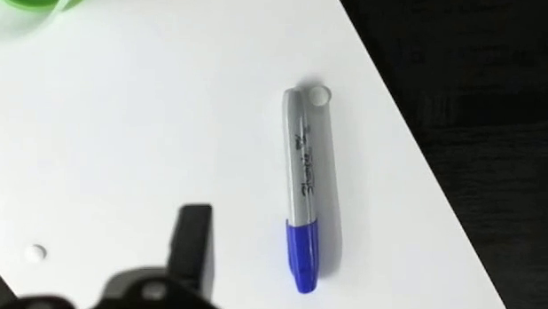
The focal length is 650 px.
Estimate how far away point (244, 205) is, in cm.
43.0
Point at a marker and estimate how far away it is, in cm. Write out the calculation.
Location: (297, 139)
Opposite edges: (294, 89), (305, 293)
Apparent span = √((305 - 294)² + (293 - 89)²) = 204 px
True span ≈ 13.4 cm
Depth = focal length × true span / apparent span = 650 × 13.4 / 204 = 42.7 cm
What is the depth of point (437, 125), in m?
1.01
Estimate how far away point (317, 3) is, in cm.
38.5
